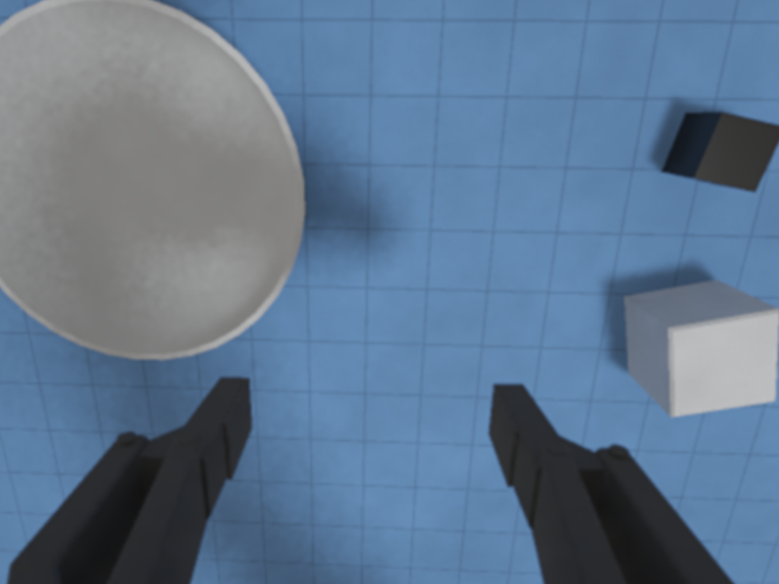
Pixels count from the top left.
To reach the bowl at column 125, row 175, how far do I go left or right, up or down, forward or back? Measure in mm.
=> Left 130 mm / up 59 mm / forward 127 mm.
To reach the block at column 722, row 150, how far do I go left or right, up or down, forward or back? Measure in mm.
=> Right 155 mm / up 74 mm / forward 99 mm.
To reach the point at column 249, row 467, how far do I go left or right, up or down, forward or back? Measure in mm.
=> Left 78 mm / down 124 mm / forward 130 mm.
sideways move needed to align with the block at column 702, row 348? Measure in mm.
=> Right 154 mm.
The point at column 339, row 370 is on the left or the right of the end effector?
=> Left.
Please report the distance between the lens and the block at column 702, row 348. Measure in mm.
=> Approx. 240 mm.
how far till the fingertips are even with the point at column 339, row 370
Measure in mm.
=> Approx. 129 mm.
